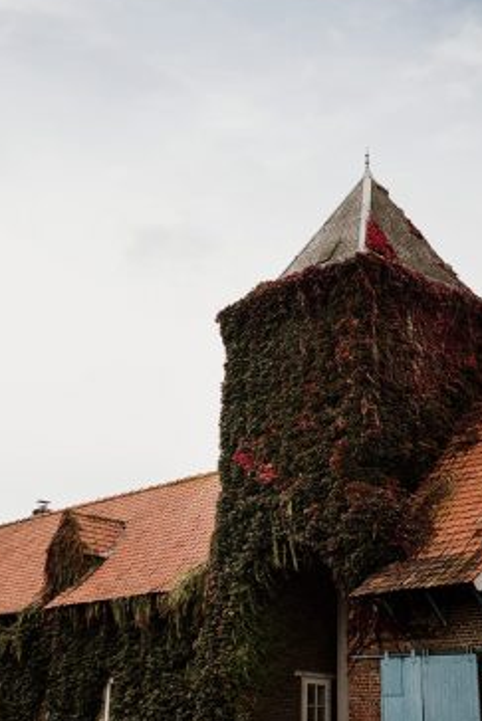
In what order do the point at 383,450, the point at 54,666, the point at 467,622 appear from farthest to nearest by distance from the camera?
the point at 54,666 > the point at 383,450 > the point at 467,622

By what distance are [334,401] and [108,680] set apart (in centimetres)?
951

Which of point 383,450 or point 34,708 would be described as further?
point 34,708

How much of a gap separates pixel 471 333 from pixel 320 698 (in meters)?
8.94

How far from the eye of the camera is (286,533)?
2229 cm

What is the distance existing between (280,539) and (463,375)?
5582 millimetres

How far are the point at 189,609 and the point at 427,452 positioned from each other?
6517 mm

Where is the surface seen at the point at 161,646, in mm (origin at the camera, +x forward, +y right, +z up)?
(24867, -1833, -6600)

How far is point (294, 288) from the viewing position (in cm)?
2434

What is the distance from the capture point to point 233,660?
22743mm

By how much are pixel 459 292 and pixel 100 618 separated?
39.2 feet

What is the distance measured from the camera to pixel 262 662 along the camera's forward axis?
75.9 ft

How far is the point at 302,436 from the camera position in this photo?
22.8m

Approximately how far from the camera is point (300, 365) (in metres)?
23.7

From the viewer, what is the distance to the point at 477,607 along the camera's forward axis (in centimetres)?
1843

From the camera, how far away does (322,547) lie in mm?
21327

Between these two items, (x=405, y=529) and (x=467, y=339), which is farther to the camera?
(x=467, y=339)

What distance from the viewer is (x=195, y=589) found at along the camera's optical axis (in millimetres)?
24158

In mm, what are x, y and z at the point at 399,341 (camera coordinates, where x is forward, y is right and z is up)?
(22981, 3395, 405)

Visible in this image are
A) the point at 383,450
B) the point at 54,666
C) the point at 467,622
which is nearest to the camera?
the point at 467,622

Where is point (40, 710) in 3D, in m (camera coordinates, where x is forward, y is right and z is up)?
(28.74, -5.35, -9.33)

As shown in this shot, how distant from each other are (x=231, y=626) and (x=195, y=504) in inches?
279

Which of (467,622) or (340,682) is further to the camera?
(340,682)
